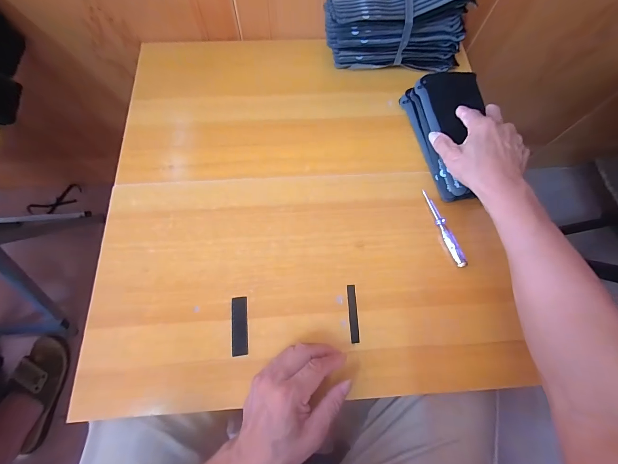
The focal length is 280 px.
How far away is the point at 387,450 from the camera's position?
1.224 ft

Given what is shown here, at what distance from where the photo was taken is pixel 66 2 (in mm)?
451

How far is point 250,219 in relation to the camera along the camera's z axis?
407 millimetres

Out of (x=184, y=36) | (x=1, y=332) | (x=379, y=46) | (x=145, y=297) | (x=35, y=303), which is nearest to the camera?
(x=145, y=297)

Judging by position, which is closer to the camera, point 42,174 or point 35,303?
point 35,303

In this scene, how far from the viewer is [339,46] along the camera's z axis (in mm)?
455

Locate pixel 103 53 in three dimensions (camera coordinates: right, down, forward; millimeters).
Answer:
(-395, -343, 543)

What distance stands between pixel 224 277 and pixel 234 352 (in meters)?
0.094

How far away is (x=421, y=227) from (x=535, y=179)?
113.7cm

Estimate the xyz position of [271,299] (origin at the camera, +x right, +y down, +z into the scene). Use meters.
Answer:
(-0.049, 0.087, 0.362)

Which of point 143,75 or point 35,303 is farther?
point 35,303

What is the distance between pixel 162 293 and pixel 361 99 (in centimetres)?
44.7

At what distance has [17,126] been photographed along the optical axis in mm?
801

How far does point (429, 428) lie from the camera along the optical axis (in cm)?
35.3

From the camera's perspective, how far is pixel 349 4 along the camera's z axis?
1.357ft

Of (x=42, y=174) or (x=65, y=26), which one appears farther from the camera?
(x=42, y=174)

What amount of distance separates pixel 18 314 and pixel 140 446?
2.787ft

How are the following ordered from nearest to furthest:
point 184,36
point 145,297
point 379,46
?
point 145,297, point 379,46, point 184,36

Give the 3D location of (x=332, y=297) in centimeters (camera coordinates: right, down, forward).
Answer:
(3.1, 8.5, 36.8)

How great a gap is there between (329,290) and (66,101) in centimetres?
100.7

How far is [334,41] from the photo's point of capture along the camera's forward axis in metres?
0.449

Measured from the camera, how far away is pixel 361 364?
0.341m

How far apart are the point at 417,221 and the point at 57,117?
1072 mm
